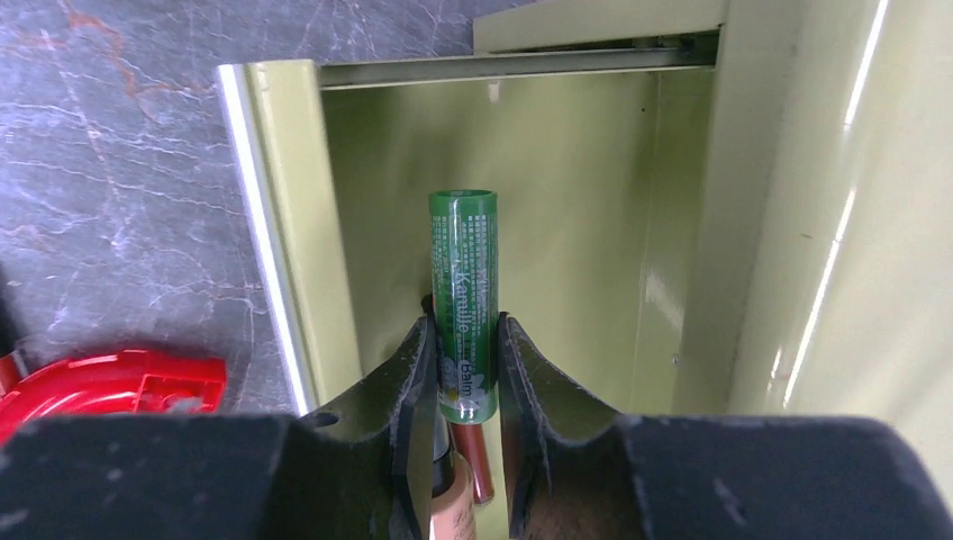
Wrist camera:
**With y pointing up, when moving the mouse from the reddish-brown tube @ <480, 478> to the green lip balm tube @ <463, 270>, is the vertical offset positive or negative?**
Positive

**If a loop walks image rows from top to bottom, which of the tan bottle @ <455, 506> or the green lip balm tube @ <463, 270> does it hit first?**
The green lip balm tube

